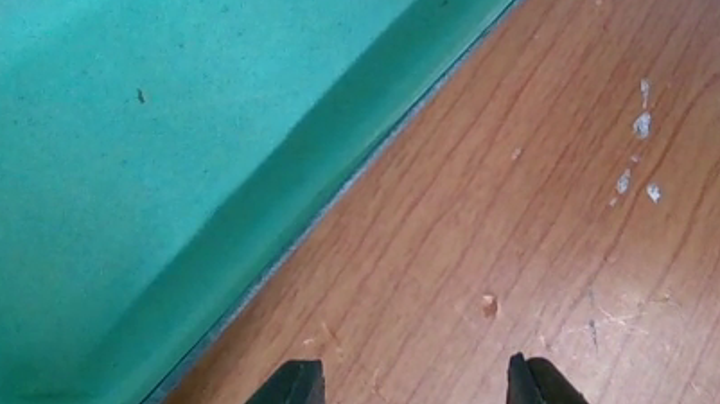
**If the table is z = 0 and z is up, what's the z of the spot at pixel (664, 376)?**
0.0 centimeters

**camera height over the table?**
13.3 centimeters

